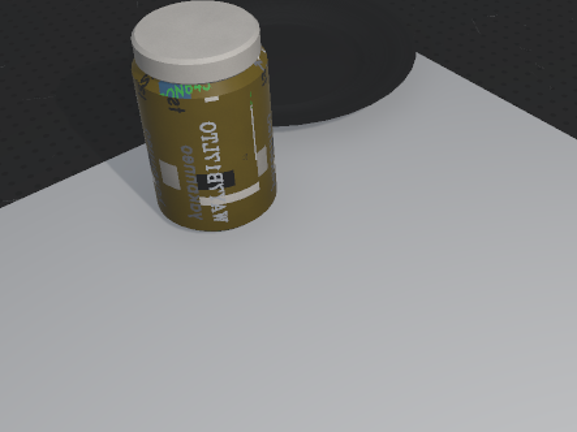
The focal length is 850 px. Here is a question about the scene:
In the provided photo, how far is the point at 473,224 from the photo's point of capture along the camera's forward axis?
50.3 centimetres

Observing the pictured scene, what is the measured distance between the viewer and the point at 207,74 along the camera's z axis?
0.436 m

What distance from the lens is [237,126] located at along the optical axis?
459 millimetres

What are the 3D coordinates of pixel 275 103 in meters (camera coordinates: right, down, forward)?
(-0.009, -0.079, 0.603)

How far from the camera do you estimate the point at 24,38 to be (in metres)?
0.696

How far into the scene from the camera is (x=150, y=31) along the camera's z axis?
45.5 cm

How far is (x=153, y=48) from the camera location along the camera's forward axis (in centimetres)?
44.1

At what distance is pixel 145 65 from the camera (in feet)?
1.459

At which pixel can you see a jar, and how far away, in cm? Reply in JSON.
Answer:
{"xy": [206, 113], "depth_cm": 44.7}

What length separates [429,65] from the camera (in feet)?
2.103
